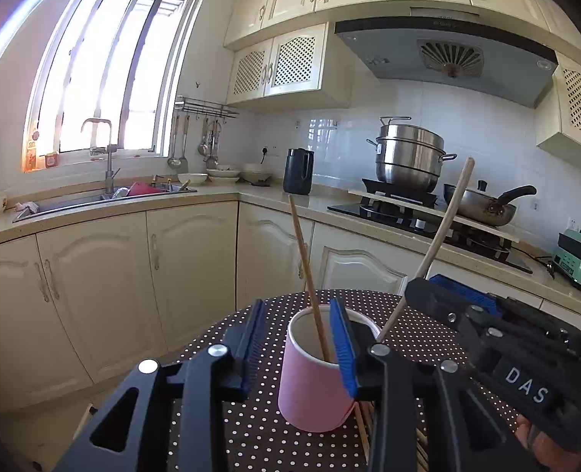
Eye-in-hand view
1. What depth does the camera see pixel (126, 234) at?
Depth: 0.662m.
2. the depth at pixel (323, 215)?
Maybe 0.780m.
3. Between pixel (199, 286) and pixel (323, 215), how far is it?
Looks like 0.623m.
4. Tell me the distance between the camera and pixel (225, 325).
I'd say 0.321m.
5. Say which is nearer to the lens: pixel (188, 378) or pixel (199, 286).
Looks like pixel (188, 378).
6. distance camera pixel (102, 302)
The depth is 0.617m.
7. What's the depth to pixel (173, 279)?
I'd estimate 0.861m.
8. How much distance lies between pixel (188, 378) and pixel (173, 279), point to point?
Roughly 0.927m.
